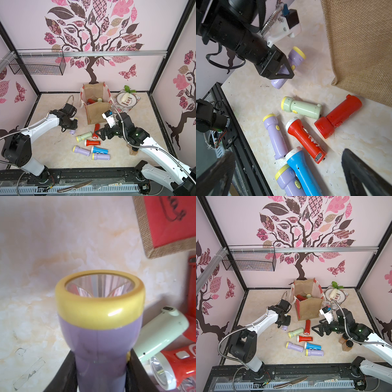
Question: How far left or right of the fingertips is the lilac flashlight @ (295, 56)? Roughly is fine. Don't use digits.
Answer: Two centimetres right

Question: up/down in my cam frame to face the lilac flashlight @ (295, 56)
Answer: Up

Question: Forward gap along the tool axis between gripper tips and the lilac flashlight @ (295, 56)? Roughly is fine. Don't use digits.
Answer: Twenty-four centimetres

